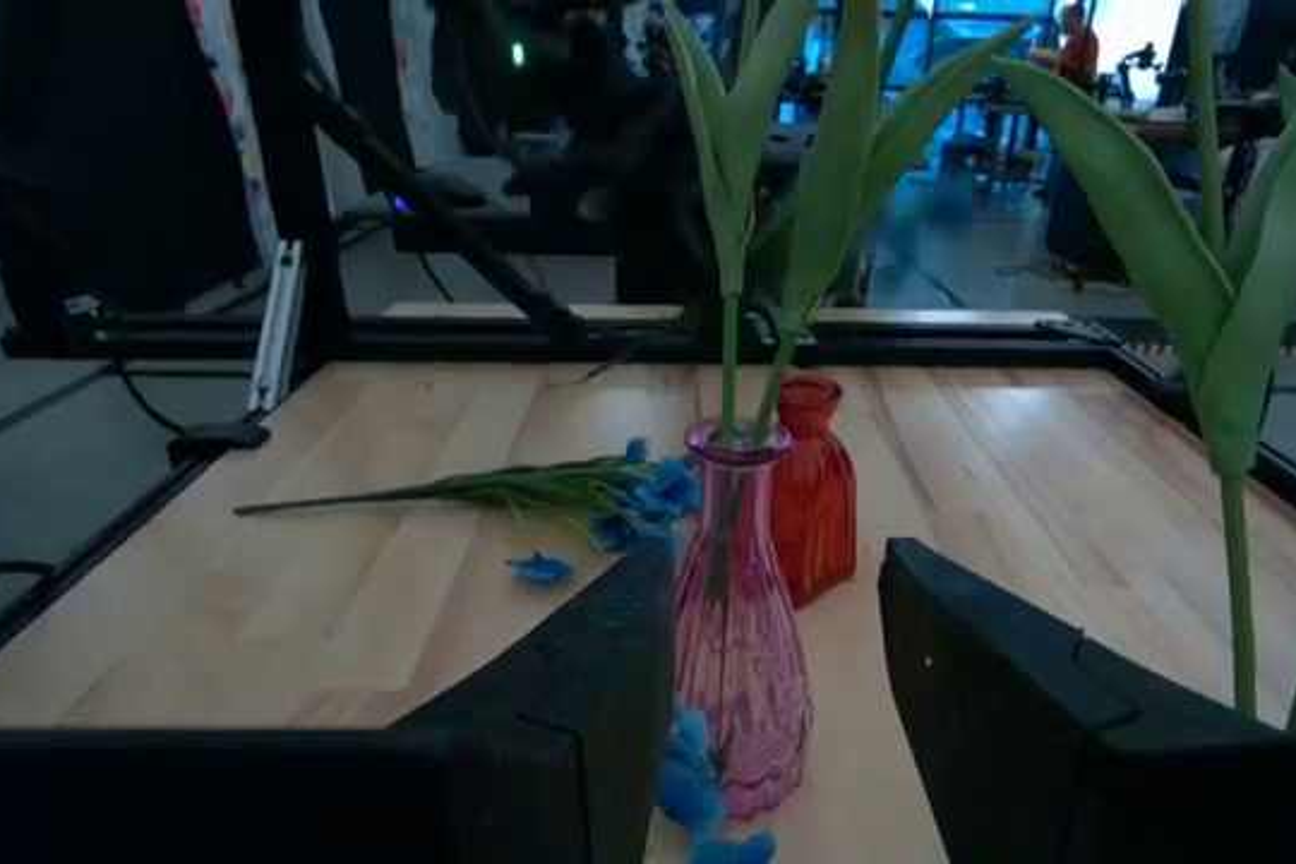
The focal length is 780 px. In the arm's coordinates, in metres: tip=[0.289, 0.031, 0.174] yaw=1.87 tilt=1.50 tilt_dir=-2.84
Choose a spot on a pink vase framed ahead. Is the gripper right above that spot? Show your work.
Pink vase framed ahead: at (740, 625)
Spot straight below the gripper: below the image
Offset right in the image ~ 0.001 m
Offset up in the image ~ 0.124 m
Image right, in the arm's axes = (cos(yaw), sin(yaw)) = (cos(1.87), sin(1.87)) = (-0.295, 0.956)
Image up, in the arm's axes = (-sin(yaw), cos(yaw)) = (-0.956, -0.295)
Move = offset right * image right + offset up * image up = 0.001 * (-0.295, 0.956) + 0.124 * (-0.956, -0.295) = (-0.119, -0.036) m
Goal = tip + move = (0.289, 0.031) + (-0.119, -0.036) = (0.170, -0.005) m
Distance to move = sqrt((-0.119)**2 + (-0.036)**2) = 0.124 m
Lined up (within 0.02 m)? 0.124 >= 0.02, so no
